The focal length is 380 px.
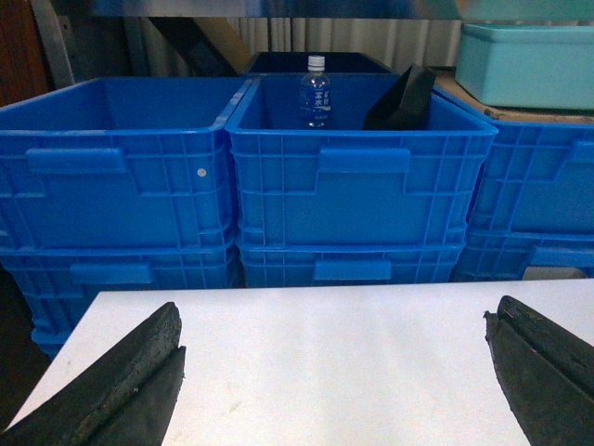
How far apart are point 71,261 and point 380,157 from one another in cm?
42.0

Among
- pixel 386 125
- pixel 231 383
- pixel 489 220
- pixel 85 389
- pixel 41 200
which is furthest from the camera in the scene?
pixel 386 125

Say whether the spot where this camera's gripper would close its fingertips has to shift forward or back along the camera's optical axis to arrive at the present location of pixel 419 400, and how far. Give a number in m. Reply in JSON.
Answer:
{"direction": "forward", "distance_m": 0.263}

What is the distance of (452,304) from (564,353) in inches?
17.05

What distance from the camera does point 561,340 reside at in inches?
3.15

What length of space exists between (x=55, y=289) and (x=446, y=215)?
0.54 metres

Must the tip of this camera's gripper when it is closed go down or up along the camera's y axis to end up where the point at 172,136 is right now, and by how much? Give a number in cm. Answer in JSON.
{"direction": "up", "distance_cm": 12.9}

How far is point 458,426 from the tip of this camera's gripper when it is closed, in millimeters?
313

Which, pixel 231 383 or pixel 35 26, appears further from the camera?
pixel 35 26

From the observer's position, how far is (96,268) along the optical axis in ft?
1.61

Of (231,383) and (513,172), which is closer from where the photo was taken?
(231,383)

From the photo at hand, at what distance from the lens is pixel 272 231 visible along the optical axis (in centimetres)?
48.9

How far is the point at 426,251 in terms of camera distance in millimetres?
512

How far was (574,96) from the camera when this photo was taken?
0.52m

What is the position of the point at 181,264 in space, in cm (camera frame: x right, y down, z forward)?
(-16.5, 4.2, 49.6)

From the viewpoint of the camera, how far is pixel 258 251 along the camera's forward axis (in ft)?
1.63

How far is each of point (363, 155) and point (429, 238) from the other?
16.1cm

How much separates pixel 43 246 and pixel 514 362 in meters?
0.55

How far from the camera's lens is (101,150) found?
1.342 feet

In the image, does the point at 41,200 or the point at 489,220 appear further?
the point at 489,220

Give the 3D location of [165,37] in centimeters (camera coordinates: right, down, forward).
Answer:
(-43.0, -59.7, 113.7)

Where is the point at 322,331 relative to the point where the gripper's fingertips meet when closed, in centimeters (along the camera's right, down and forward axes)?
(1.0, 9.4, 34.2)

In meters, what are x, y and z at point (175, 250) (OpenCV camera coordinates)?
(-0.168, 0.023, 0.483)

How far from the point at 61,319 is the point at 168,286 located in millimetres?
181

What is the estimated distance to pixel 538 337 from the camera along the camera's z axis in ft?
0.28

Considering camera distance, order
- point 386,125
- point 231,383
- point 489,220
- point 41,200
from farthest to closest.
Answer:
point 386,125, point 489,220, point 41,200, point 231,383

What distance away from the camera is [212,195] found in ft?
1.50
